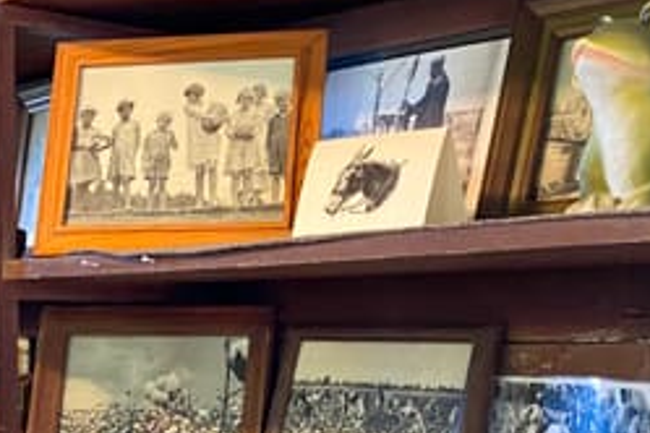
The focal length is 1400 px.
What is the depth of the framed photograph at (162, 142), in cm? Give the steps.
Edges: (44, 142), (316, 142)
Real size ≈ 31.1 cm
Size in pixels = 316 - 44 = 272 px
Distance = focal length × real size / size in pixels = 1400 × 31.1 / 272 = 160.1 cm
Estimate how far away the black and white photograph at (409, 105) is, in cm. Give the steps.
Edges: (321, 123), (495, 123)
Real size ≈ 18.2 cm
Size in pixels = 495 - 321 = 174 px
Distance = focal length × real size / size in pixels = 1400 × 18.2 / 174 = 146.4 cm
